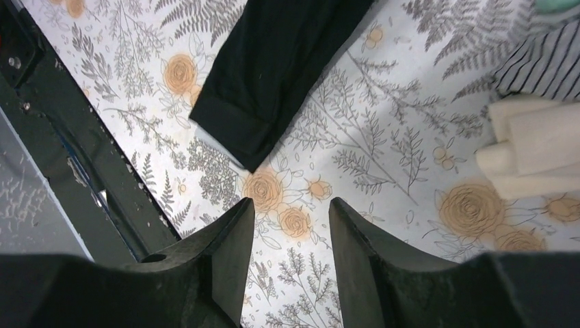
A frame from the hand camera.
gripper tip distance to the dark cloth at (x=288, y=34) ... 164 millimetres
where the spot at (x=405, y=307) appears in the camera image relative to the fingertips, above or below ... below
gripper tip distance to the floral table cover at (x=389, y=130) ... 126 millimetres
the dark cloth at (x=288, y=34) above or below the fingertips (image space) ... above
